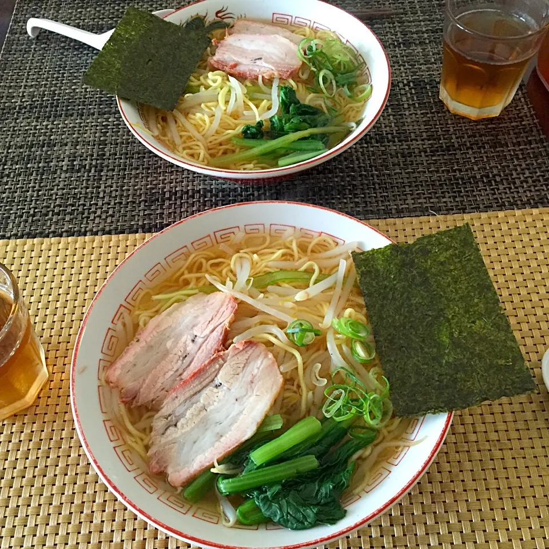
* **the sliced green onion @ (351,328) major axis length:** 0.02 m.
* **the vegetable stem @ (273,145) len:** 0.10 m.
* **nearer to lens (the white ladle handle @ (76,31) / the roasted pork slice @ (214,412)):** The roasted pork slice.
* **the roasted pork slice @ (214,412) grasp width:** 0.05 m.
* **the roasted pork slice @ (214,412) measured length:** 0.09 m.
